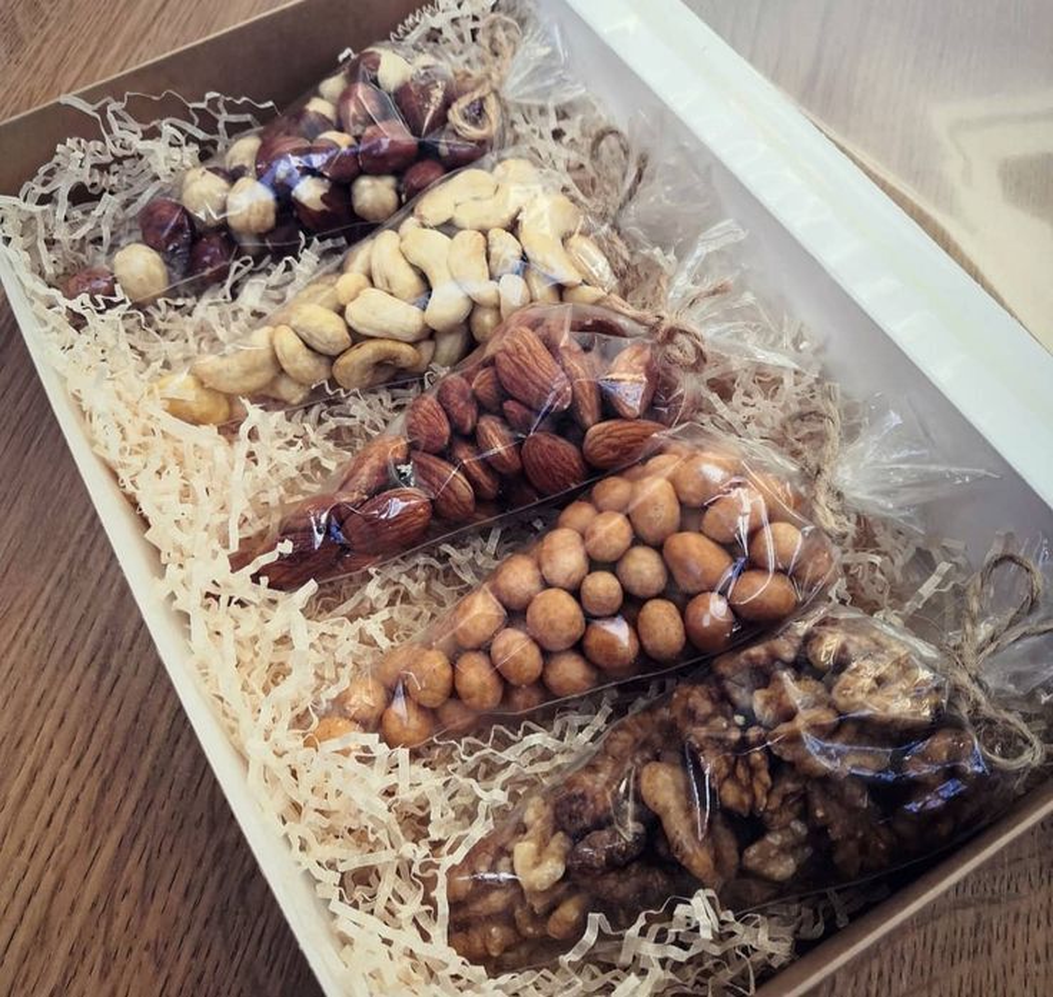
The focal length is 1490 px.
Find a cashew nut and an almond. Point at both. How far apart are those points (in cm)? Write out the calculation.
Cashew nut: at (438, 278), depth ≈ 39.4 cm
Almond: at (387, 521), depth ≈ 37.2 cm
Offset across the image ≈ 6.5 cm
Depth offset = 39.4 - 37.2 = 2.2 cm
Total distance = √(offset across the image² + depth offset²) = √(6.5² + 2.2²) = 6.9 cm
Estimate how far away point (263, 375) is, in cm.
40.7
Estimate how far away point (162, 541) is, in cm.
37.8
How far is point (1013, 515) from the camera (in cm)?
35.4
